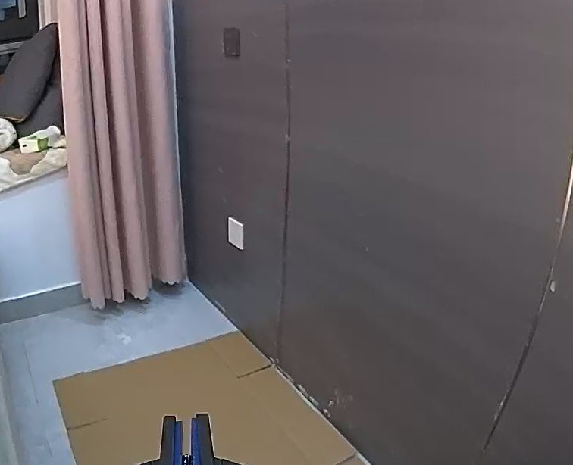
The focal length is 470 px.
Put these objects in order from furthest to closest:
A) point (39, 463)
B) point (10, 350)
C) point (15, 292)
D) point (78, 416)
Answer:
point (15, 292), point (10, 350), point (78, 416), point (39, 463)

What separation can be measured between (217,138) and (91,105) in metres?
0.443

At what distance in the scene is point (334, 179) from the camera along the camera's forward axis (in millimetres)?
1107

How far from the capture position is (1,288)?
5.081ft

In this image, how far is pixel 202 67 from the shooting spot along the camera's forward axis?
1.530 m

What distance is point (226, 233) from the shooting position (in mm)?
1621

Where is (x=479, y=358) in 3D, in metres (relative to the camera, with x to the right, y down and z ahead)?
(0.379, 0.220, 0.817)

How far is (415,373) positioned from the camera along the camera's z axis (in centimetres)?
96.2

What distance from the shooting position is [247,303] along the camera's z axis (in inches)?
61.79

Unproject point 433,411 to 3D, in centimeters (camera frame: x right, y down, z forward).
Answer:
(33.2, 36.6, 92.2)

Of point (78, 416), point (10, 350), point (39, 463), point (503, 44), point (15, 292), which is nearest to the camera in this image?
point (503, 44)

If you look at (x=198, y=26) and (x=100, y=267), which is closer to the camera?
(x=198, y=26)

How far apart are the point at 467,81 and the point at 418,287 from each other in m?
0.423

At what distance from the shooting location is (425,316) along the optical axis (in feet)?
3.048

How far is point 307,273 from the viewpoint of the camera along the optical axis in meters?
1.264

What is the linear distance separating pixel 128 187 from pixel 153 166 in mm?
136

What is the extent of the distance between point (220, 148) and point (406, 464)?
1.113m

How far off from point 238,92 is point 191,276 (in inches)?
35.17

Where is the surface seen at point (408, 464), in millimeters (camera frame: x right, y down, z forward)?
(316, 531, 992)

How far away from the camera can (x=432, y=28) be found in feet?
2.576

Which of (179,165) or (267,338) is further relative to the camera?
(179,165)

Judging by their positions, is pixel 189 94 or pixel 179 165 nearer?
pixel 189 94

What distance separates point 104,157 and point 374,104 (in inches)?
38.51
